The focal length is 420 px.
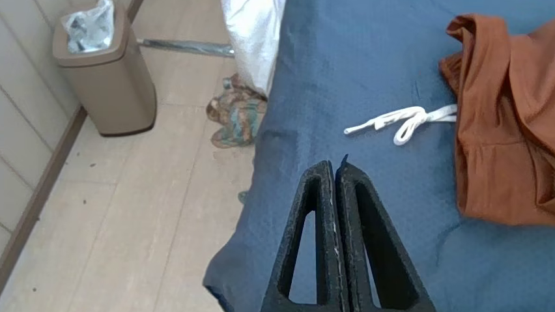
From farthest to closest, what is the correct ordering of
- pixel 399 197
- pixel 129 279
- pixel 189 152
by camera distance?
pixel 189 152 > pixel 129 279 > pixel 399 197

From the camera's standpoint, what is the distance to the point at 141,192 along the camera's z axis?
1212mm

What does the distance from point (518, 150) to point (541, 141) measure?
2.4 centimetres

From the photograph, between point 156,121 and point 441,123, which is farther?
point 156,121

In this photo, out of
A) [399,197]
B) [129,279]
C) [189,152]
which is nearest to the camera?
[399,197]

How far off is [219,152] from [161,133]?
20.1cm

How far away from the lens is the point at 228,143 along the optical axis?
1.283 m

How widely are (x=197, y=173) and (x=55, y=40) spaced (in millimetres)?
492

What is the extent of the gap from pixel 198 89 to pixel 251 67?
305 mm

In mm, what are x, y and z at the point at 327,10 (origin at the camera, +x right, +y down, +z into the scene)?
(78, -224, 675)

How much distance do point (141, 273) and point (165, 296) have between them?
0.091 metres

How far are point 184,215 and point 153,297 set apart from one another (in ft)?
0.752

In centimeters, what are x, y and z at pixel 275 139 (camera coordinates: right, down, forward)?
(-0.3, -2.1, 58.0)

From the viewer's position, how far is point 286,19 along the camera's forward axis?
743 mm

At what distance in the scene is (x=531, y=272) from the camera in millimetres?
432

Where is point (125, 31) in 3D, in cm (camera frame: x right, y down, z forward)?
(-40.0, -32.5, 116.7)

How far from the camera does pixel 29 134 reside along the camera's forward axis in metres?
1.151

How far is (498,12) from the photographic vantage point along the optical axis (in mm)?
663

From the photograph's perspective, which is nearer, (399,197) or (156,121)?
(399,197)

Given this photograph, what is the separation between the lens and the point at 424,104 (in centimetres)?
54.6

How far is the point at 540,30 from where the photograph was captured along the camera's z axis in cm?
55.6

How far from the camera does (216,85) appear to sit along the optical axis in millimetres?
1426

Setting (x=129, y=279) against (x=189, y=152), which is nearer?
(x=129, y=279)
